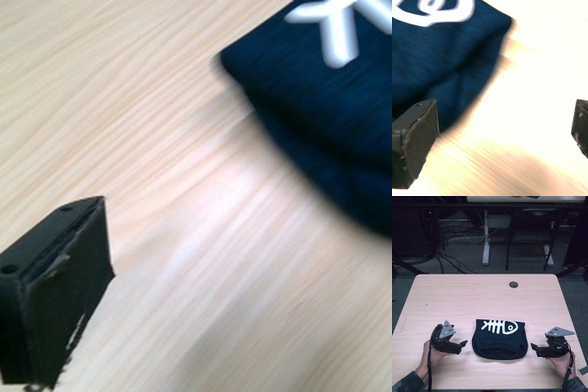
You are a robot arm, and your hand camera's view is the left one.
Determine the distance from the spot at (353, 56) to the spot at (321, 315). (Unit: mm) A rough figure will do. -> 125 mm.
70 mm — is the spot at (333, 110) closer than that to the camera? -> No.
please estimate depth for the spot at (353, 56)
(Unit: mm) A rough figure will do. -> 168 mm.
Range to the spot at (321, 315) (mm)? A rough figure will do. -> 128 mm.
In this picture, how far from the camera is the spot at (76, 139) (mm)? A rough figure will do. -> 206 mm.
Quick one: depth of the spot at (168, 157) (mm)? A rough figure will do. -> 185 mm.
